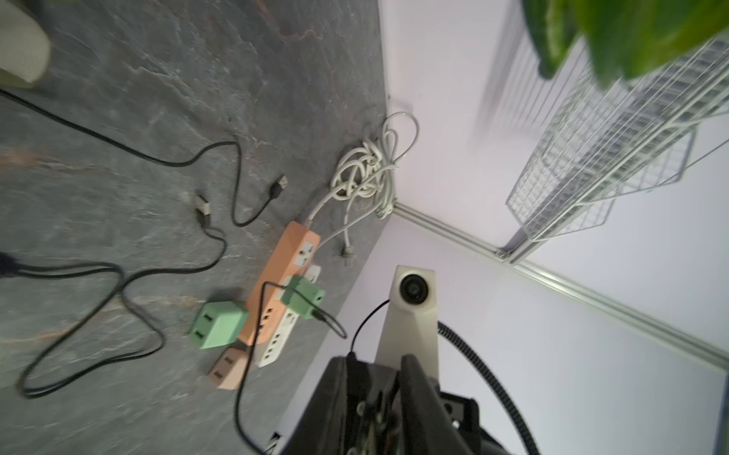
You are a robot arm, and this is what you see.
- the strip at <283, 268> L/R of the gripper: left
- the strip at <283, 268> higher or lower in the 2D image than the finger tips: higher
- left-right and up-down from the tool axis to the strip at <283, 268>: left by 111 millimeters, then down by 115 millimeters
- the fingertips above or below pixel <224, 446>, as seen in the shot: above
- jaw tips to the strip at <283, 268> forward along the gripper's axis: 218 millimeters
